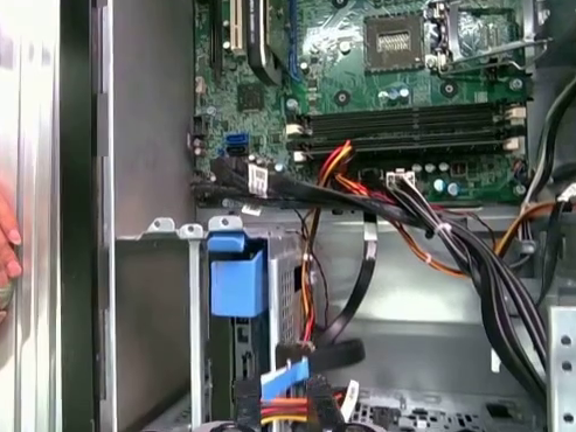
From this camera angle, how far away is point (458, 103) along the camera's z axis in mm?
334

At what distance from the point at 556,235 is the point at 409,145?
0.12 meters

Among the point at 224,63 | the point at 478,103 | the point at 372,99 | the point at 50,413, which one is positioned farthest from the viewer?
the point at 50,413

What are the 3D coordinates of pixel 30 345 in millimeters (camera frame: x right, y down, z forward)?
(-247, 125, 427)

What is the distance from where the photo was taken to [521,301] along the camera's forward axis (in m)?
0.25

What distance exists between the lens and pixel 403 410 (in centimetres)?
34.1

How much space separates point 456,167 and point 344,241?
0.10 metres

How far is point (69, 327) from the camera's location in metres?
0.22

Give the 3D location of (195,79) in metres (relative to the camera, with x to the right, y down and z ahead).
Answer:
(-0.076, -0.112, 0.377)

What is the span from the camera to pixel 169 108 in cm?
33.6

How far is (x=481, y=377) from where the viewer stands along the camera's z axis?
1.130ft

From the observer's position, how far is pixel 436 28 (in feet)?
1.10

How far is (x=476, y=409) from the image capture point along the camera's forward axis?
0.34m

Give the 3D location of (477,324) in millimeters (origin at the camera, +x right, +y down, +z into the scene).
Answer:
(137, 79, 346)

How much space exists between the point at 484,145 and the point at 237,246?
190 millimetres

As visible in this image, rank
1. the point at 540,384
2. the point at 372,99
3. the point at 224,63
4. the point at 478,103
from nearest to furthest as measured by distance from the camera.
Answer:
the point at 540,384 → the point at 478,103 → the point at 372,99 → the point at 224,63

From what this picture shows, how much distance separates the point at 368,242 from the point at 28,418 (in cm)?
37.3

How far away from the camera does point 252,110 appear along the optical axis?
14.31 inches

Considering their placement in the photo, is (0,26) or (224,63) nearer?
(224,63)

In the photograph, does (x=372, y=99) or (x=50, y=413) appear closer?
(x=372, y=99)

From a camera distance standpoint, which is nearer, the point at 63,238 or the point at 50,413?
the point at 63,238

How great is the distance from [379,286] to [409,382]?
75mm

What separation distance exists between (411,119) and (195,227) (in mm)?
187
